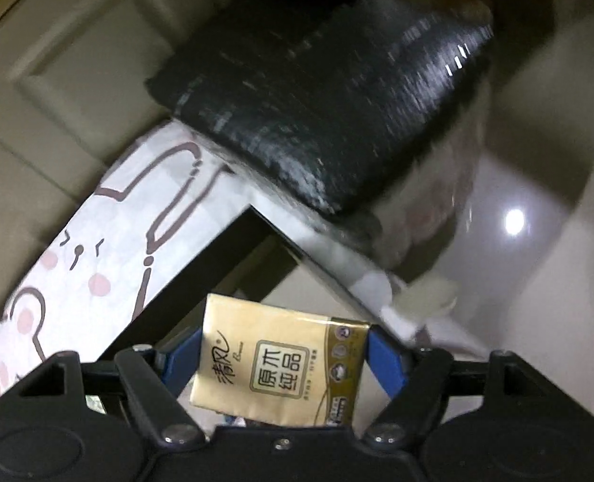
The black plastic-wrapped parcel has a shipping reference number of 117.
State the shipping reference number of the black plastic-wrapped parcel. 117
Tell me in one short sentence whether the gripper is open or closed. The gripper is closed on an object it is holding.
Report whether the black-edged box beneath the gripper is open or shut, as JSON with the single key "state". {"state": "open"}
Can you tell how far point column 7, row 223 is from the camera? Approximately 370mm
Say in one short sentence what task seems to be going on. The gripper is picking up or placing a pack of tissues at an open box.
